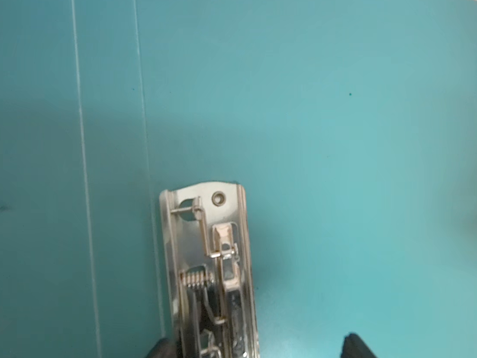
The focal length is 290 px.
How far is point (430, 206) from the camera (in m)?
0.169
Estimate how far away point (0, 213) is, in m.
0.090
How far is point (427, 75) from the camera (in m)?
0.178
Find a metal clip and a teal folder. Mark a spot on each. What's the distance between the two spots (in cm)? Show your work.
Metal clip: at (204, 209), depth ≈ 11.3 cm
Teal folder: at (82, 65), depth ≈ 10.2 cm
Difference across the image ≈ 6.3 cm
Depth difference = 11.3 − 10.2 = 1.1 cm
Straight-line distance = √(difference across the image² + depth difference²) = √(6.3² + 1.1²) = 6.4 cm
